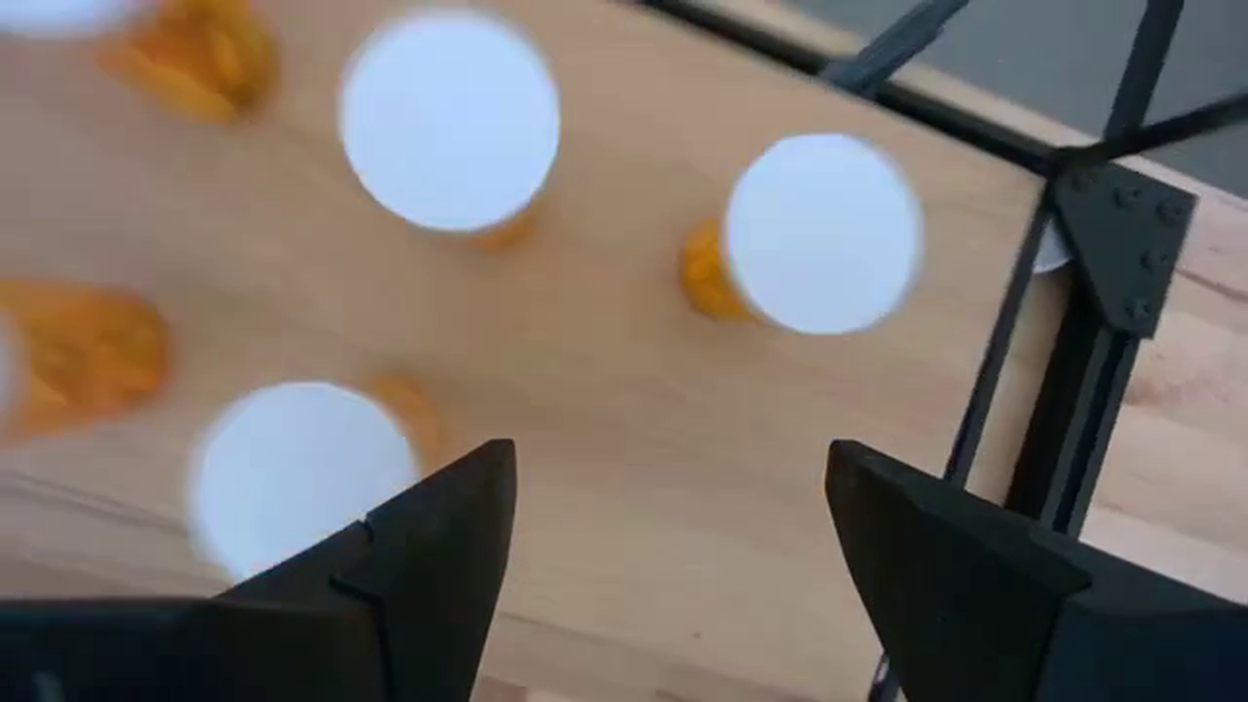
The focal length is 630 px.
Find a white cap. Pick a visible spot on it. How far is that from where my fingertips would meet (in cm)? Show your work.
Where the fingertips would meet: at (681, 463), depth ≈ 10.9 cm
White cap: at (449, 110), depth ≈ 13.0 cm
Ahead = object depth - fingertip depth = 13.0 - 10.9 = 2.1 cm
Right of the fingertips ≈ -4.6 cm
Down from the fingertips ≈ -6.9 cm
Distance = sqrt(ahead^2 + right^2 + down^2) = sqrt(2.1^2 + (-4.6)^2 + (-6.9)^2) = 8.6 cm
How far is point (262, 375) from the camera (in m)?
0.19
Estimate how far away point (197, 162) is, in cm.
18.9
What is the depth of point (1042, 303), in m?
0.26
